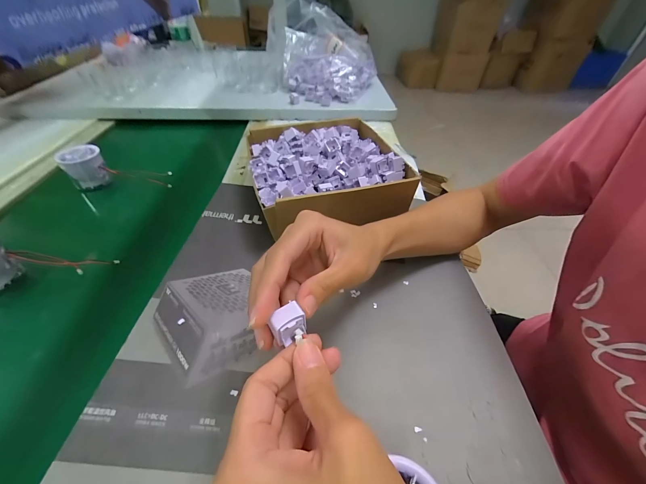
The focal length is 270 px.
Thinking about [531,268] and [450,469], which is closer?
[450,469]

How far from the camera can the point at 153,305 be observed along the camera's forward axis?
280 millimetres

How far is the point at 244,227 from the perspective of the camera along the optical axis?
15.02 inches

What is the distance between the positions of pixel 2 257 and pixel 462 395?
49.8 cm

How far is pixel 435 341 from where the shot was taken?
26.9 centimetres

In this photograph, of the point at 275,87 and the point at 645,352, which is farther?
the point at 275,87

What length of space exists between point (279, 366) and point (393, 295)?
0.620 feet

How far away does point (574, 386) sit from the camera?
27.3cm

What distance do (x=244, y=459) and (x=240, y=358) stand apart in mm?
155

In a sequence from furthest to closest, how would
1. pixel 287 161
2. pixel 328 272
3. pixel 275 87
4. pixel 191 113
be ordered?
pixel 275 87, pixel 191 113, pixel 287 161, pixel 328 272

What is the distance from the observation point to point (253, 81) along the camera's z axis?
74.0 cm

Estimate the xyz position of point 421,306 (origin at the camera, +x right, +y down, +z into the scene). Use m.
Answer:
(0.109, 0.071, 0.298)

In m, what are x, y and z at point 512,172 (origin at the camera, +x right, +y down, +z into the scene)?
(0.229, -0.084, 0.328)

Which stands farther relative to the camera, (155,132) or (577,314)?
(155,132)

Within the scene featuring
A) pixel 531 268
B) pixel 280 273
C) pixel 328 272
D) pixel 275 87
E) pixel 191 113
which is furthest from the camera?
pixel 531 268

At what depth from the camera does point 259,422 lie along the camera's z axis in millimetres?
119

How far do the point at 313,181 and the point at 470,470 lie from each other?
357mm

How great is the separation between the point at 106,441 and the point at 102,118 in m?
0.680

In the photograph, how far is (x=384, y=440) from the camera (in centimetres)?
21.2

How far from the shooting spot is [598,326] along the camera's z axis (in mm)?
243

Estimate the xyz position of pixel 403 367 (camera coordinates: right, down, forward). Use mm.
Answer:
(75, 117, 253)

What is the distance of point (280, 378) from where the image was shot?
5.72 inches

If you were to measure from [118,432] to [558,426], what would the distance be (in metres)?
0.426
